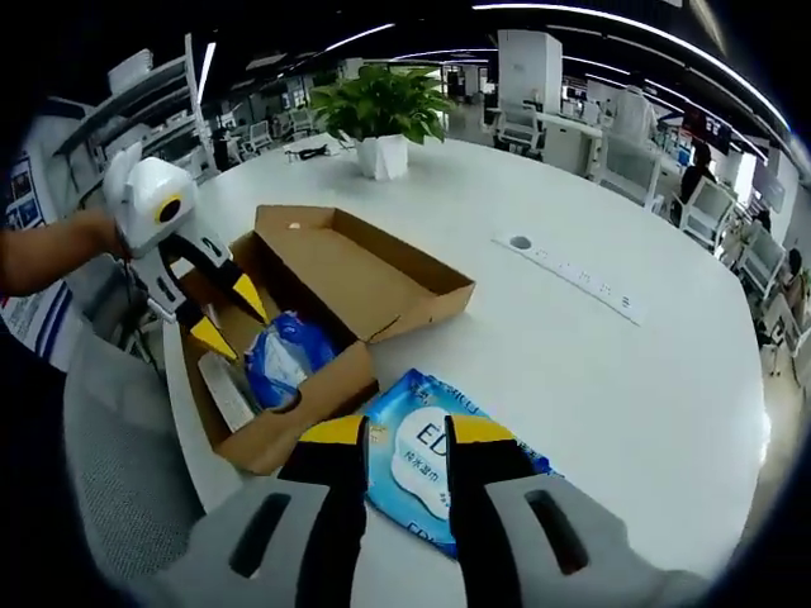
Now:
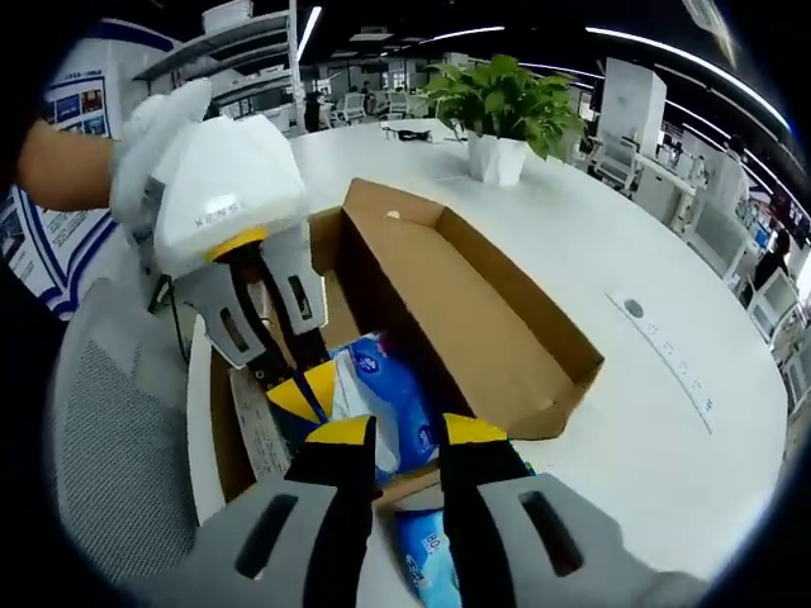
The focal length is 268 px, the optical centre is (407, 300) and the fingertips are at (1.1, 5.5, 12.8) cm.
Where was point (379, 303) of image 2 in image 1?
[292, 290]
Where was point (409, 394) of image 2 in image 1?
[318, 340]
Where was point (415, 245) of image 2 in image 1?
[315, 244]
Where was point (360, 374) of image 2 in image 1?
[284, 336]
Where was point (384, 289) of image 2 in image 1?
[294, 281]
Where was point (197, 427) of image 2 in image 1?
[184, 418]
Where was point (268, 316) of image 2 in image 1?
[218, 326]
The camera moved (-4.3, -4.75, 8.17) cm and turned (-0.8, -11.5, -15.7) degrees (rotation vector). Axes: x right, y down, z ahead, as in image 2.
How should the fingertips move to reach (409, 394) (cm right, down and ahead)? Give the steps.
In image 1: (318, 340)
Lens distortion: small
Corrected for the turn = (318, 340) rotated by (0.8, 11.5, 15.7) degrees = (368, 317)
Disparity in y = 317 - 394 = -77 px
Pixels from centre = 317 - 300 = 17 px
Depth = (focal length * move down - pixels from centre * move ahead) / disparity = (268 * (-4.75) - 17 * 8.17) / (-77) = (-1273 - 138.89) / (-77) = -1411.89 / (-77) = 18.3 cm
Right of the camera: about 0.2 cm
Down from the camera: about 6.7 cm
From the fingertips = (right, down, depth) - fingertips = (0.2, 6.7, 18.3) - (1.1, 5.5, 12.8) = (-0.9, 1.2, 5.5) cm
Between the fingers? no
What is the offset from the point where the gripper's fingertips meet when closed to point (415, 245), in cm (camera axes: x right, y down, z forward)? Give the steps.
In image 1: (315, 244)
Lens distortion: too large to triangulate
Depth: about 30.7 cm
Right of the camera = (x - centre x) * depth / focal length = (415 - 407) * 30.7 / 268 = 0.9 cm
Down from the camera = (y - centre y) * depth / focal length = (245 - 300) * 30.7 / 268 = -6.3 cm
From the fingertips = (right, down, depth) - fingertips = (0.9, -6.3, 30.7) - (1.1, 5.5, 12.8) = (-0.2, -11.8, 17.9) cm
Between the fingers? no
